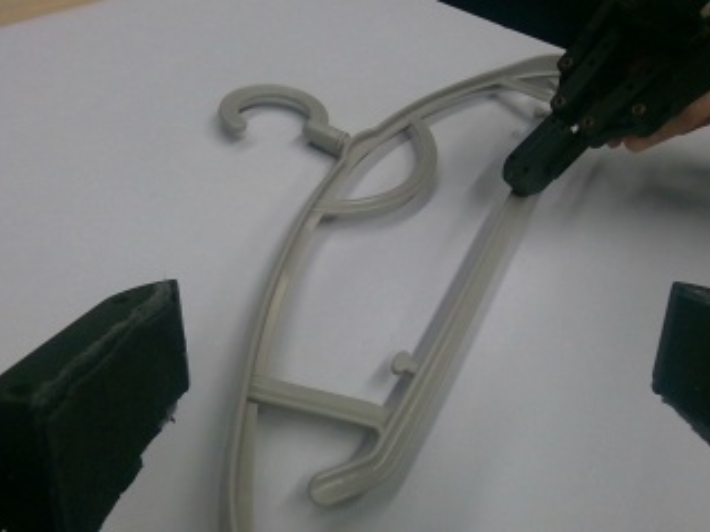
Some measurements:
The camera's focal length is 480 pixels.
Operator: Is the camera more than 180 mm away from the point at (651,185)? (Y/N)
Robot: Y.
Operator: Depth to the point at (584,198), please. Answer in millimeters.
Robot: Approximately 299 mm.
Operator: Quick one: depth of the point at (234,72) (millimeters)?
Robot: Estimated at 346 mm.
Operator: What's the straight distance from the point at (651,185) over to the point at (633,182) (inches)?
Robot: roughly 0.5 in
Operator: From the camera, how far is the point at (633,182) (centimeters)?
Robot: Depth: 31.7 cm.
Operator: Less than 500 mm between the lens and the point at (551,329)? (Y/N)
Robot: Y.
